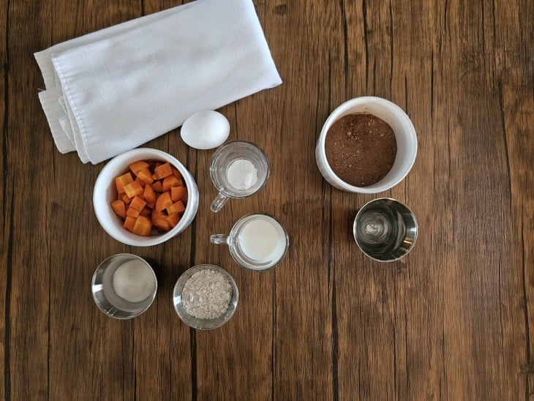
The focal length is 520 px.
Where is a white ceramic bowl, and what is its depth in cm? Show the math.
Position in the image: (110, 195)
Opposite edges: (93, 196), (197, 199)
Size in pixels = sqrt((197 - 93)^2 + (199 - 196)^2) = 104 px
Actual size ≈ 11.3 cm
Distance = focal length * actual size / size in pixels = 520 * 11.3 / 104 = 56.5 cm
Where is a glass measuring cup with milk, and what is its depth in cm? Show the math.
Position in the image: (256, 241)
Opposite edges: (211, 238), (288, 244)
Size in pixels = sqrt((288 - 211)^2 + (244 - 238)^2) = 77 px
Actual size ≈ 8.7 cm
Distance = focal length * actual size / size in pixels = 520 * 8.7 / 77 = 58.8 cm
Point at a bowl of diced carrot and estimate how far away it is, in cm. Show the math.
Position in the image: (145, 197)
Opposite edges: (93, 200), (197, 195)
Size in pixels = sqrt((197 - 93)^2 + (200 - 195)^2) = 104 px
Actual size ≈ 11.6 cm
Distance = focal length * actual size / size in pixels = 520 * 11.6 / 104 = 58.0 cm
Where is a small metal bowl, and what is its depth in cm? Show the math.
Position in the image: (110, 294)
Opposite edges: (105, 260), (129, 318)
Size in pixels = sqrt((129 - 105)^2 + (318 - 260)^2) = 63 px
Actual size ≈ 7.1 cm
Distance = focal length * actual size / size in pixels = 520 * 7.1 / 63 = 58.6 cm
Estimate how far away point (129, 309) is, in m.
0.586
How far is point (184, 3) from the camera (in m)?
0.621
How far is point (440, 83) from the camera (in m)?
0.617
